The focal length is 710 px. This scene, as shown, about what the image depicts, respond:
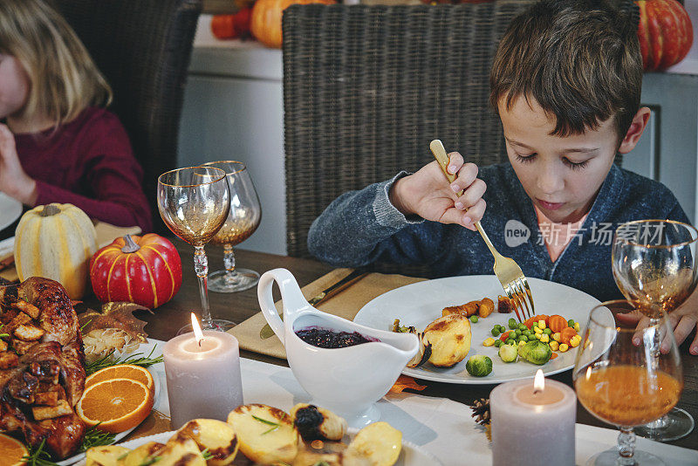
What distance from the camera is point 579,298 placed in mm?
1080

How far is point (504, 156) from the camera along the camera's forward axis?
1.53 meters

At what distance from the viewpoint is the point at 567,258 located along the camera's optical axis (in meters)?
1.35

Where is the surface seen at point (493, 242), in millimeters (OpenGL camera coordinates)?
(287, -18, -1406)

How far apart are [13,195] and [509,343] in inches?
53.3

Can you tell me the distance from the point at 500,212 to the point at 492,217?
0.02 m

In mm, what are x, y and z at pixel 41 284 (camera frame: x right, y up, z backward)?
(-378, -64, -869)

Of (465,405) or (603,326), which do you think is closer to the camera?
(603,326)

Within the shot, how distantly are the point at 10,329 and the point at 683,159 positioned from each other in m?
1.84

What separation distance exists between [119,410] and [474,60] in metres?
1.04

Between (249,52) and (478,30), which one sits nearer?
(478,30)

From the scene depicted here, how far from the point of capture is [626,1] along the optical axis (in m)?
1.33

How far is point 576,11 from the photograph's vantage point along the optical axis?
121cm

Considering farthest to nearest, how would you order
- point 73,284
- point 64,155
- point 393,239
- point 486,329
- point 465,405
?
point 64,155, point 393,239, point 73,284, point 486,329, point 465,405

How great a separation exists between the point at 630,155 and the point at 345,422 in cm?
167

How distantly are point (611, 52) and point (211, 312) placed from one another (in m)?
0.79

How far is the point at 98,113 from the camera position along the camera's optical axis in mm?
2041

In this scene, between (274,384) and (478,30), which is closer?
(274,384)

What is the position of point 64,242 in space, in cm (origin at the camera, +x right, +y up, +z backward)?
(-48, -2, -118)

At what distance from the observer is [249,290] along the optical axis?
4.00 feet

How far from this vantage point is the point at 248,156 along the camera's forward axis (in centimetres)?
274

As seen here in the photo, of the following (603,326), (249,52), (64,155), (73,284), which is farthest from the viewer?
(249,52)

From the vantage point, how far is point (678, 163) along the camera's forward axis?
2.04 meters
